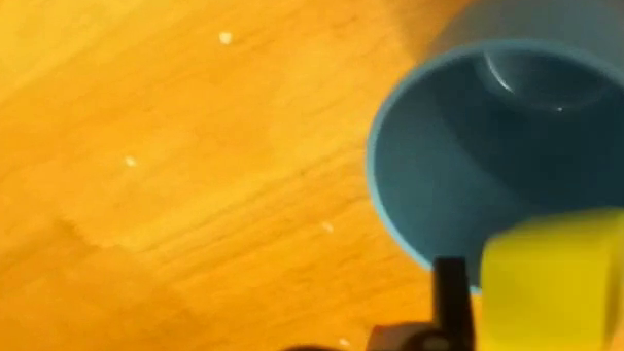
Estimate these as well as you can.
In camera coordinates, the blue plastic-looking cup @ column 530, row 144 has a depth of 0.221 metres.
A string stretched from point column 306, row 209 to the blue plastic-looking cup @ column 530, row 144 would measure 0.119 metres.
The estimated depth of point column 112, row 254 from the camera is 0.376 metres.
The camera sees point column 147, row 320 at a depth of 0.398 metres.
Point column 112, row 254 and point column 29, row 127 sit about 0.070 metres from each other.
